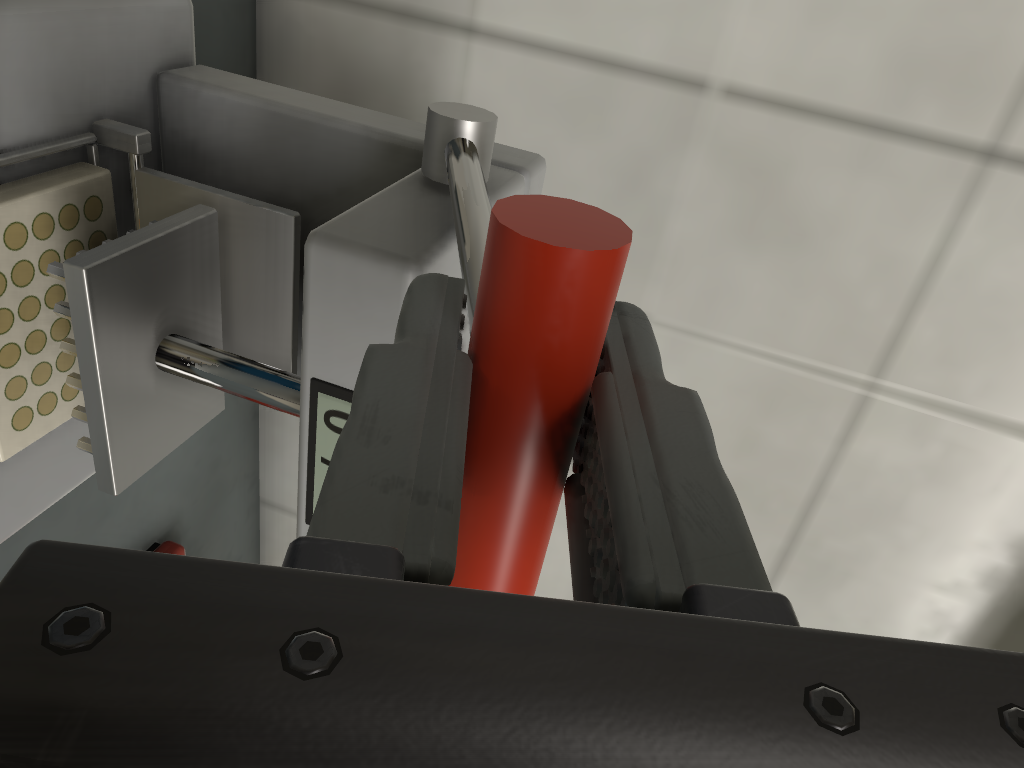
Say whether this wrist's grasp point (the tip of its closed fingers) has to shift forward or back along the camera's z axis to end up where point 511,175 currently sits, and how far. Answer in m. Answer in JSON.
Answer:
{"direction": "forward", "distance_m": 0.160}

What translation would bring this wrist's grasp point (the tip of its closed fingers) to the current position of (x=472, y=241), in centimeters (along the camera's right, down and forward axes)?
(-1.2, -2.9, 4.0)

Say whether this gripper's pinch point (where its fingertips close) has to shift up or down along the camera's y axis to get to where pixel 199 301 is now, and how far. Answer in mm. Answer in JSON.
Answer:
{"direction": "up", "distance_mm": 28}

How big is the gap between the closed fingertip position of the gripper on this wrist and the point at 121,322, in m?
0.194

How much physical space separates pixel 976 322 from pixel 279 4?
18.84 inches

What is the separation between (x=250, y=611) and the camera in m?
0.061

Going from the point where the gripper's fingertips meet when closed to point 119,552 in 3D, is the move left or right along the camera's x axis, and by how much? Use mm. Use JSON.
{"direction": "left", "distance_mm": 35}

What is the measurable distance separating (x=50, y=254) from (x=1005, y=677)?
1.141ft

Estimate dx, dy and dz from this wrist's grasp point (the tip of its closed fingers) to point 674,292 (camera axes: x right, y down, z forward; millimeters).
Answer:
(106, -53, 345)

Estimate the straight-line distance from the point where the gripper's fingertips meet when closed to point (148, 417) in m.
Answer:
0.221

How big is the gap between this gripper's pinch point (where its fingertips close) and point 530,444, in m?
0.034

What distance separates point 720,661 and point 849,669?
12 mm

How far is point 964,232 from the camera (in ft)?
1.410

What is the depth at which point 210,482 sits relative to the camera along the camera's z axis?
24.49 inches

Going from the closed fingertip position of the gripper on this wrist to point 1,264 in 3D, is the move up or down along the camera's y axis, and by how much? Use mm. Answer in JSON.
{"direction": "up", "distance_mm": 39}

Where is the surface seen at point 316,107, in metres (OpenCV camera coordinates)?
(-0.091, -0.128, 0.348)

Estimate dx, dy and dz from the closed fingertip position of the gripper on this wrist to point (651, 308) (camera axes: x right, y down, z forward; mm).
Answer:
(93, -44, 355)

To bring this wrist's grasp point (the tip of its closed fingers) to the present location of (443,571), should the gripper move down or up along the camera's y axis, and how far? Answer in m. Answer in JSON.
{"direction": "down", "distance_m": 0.028}

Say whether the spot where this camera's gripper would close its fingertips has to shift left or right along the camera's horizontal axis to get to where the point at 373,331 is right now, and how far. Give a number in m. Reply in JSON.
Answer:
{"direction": "left", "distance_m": 0.045}

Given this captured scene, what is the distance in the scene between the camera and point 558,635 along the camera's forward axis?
0.065m
